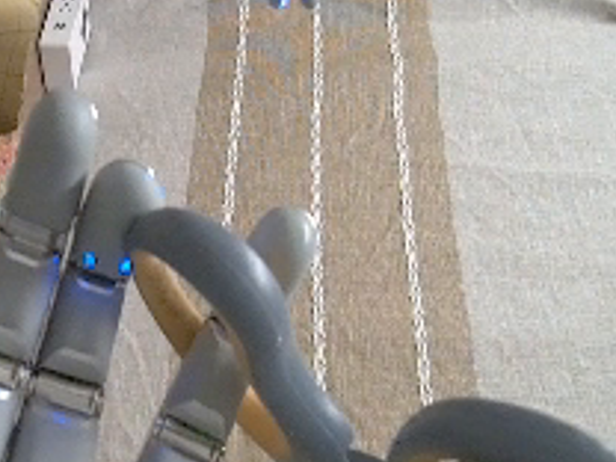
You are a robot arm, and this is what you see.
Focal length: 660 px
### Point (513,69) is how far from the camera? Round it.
41 in or so.

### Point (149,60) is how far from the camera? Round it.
39 in or so.

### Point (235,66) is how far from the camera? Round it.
39 in or so.

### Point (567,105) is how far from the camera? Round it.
39 in or so.

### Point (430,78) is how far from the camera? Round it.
40 in or so.

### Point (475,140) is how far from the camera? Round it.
37 in or so.

